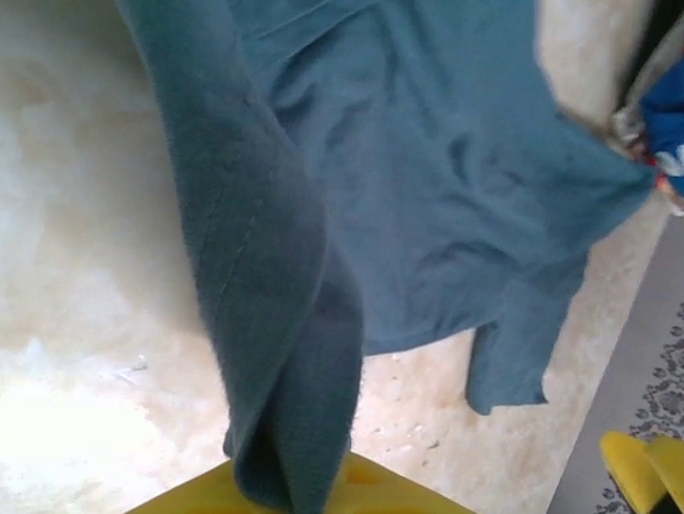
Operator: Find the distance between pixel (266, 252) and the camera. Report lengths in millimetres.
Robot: Estimated at 81 millimetres.
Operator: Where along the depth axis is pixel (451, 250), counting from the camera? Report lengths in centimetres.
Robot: About 34.6 centimetres.
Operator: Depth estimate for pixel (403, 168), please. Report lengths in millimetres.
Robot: 298 millimetres from the camera.
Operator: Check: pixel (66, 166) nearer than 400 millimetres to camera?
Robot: Yes.
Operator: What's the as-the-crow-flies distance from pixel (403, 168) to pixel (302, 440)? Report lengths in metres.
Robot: 0.241 metres or so.
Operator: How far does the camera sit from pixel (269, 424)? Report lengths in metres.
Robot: Around 0.073 metres.
